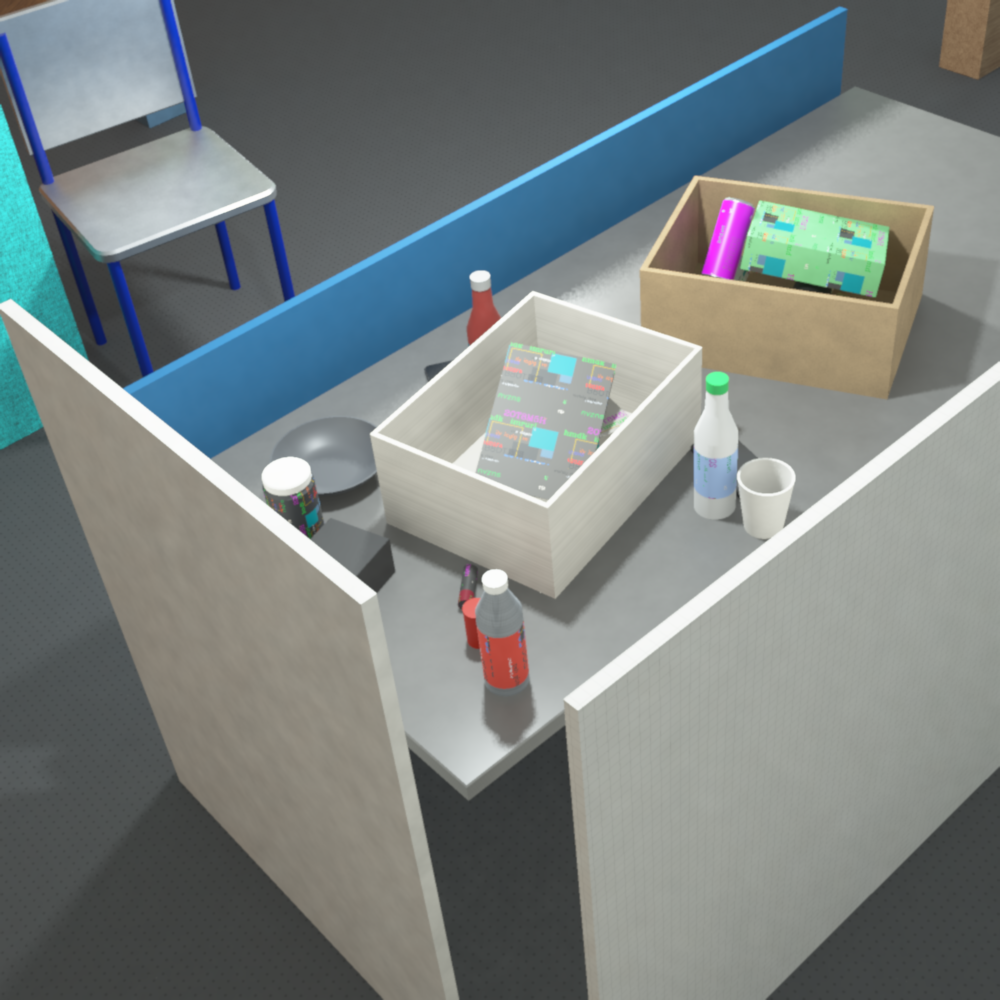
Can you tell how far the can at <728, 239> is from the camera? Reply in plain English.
It's roughly 2.32 m from the lens.
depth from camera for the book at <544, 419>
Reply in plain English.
Roughly 2.07 m.
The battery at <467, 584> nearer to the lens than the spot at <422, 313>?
Yes.
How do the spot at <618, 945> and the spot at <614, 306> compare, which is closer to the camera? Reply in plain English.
I'd say the spot at <618, 945>.
